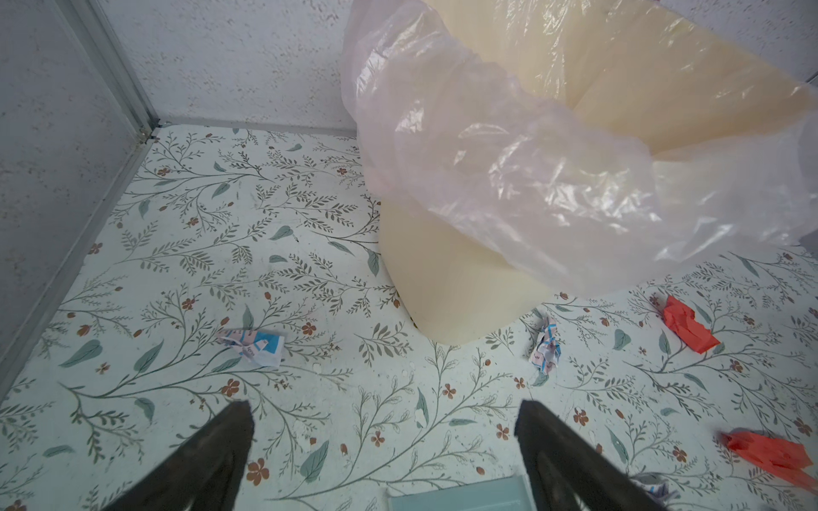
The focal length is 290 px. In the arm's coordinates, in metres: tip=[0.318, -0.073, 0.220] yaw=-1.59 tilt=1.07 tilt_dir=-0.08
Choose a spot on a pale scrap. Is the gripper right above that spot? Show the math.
Pale scrap: pixel (254, 345)
Going straight down, the gripper lands at: (356, 449)
Error right in the image ≈ -0.107 m
Error up in the image ≈ 0.084 m
Image right, in the arm's axes = (cos(yaw), sin(yaw)) = (cos(-1.59), sin(-1.59)) = (-0.019, -1.000)
Image up, in the arm's axes = (-sin(yaw), cos(yaw)) = (1.000, -0.019)
Move = error right × image right + error up × image up = -0.107 × (-0.019, -1.000) + 0.084 × (1.000, -0.019) = (0.086, 0.105) m
Target = tip + move = (0.318, -0.073) + (0.086, 0.105) = (0.404, 0.032) m
Distance to move = √(0.086² + 0.105²) = 0.136 m
Lined up (within 0.02 m)? 0.136 ≥ 0.02, so no
